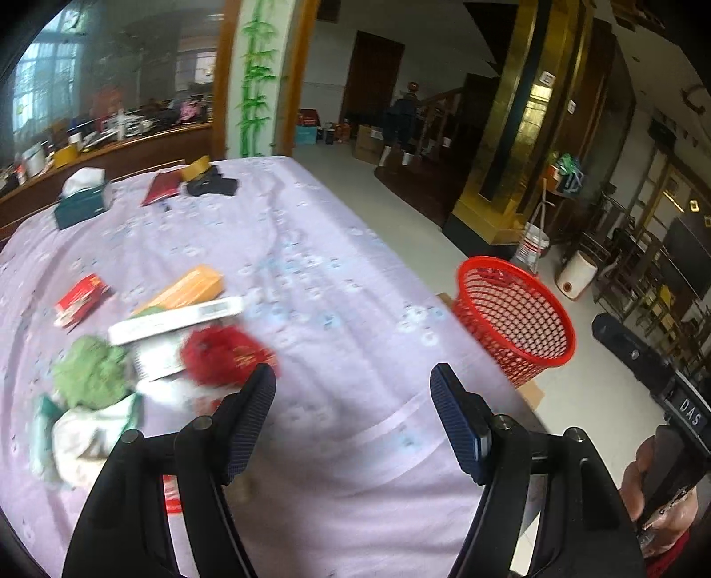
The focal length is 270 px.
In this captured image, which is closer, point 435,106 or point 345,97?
point 435,106

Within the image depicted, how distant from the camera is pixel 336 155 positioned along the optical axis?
11.055ft

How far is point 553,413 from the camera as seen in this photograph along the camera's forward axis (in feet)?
3.574

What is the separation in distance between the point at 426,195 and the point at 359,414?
102.35 inches

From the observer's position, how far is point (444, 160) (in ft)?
9.089

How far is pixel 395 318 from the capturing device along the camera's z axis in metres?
0.298

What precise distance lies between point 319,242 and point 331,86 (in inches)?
179.07

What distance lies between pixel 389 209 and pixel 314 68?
3051 mm

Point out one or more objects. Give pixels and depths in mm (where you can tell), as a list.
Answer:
- crumpled green wad [89, 374]
- crumpled red wad [222, 351]: 178 mm
- white-green wrapper [80, 440]
- tissue box [82, 200]
- red booklet [162, 187]: 439 mm
- yellow roll [196, 167]: 480 mm

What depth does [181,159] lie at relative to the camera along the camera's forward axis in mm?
685

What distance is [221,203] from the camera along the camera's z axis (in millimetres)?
442

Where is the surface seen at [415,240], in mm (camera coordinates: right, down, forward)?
(474, -419, 2028)

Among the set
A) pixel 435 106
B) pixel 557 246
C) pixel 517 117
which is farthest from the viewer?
pixel 557 246

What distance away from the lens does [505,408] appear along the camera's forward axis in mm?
225

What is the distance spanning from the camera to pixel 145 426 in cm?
16.0

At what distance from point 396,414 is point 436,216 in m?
2.362

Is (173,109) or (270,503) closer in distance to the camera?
(270,503)

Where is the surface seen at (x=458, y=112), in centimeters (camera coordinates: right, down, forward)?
(130.0, -226.1, 264.5)
